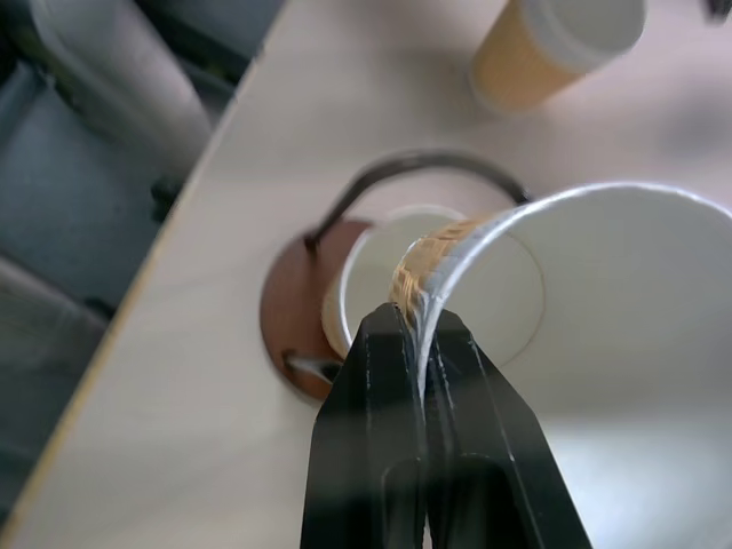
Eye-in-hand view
- camera distance: the point at [558, 52] less than the point at [452, 355]? True or false?
- false
- Could you estimate how far the point at [299, 367] is from the camera? Report lengths in centimeters. Answer in a sentence.
- I'd say 24.5 centimeters.
- Estimate the camera's range to the point at [535, 110]. Report lengths in centimeters. Tell me briefly.
- Close to 32.9 centimeters.
